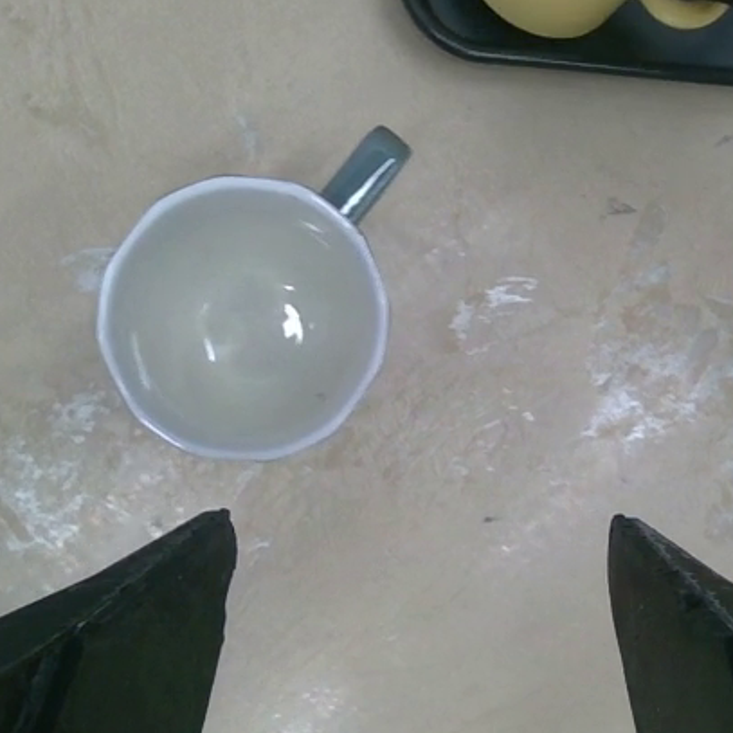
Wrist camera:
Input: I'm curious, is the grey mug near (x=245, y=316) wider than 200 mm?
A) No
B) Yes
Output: A)
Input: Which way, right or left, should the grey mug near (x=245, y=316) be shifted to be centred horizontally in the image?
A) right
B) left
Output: A)
